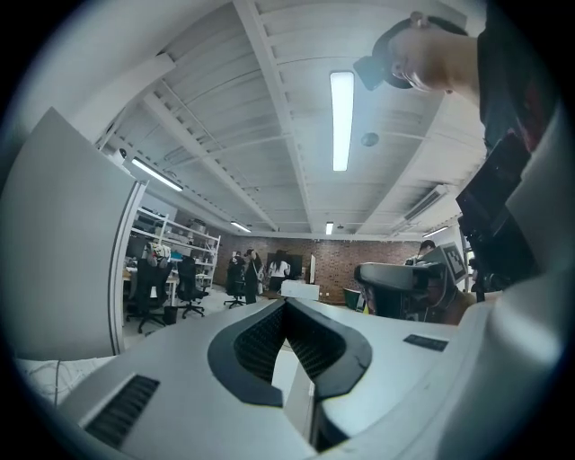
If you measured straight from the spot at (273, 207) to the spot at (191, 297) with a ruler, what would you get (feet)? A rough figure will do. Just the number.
10

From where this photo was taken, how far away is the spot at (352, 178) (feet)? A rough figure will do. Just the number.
8

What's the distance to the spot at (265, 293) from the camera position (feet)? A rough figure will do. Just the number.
8

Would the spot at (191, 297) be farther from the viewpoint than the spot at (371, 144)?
Yes

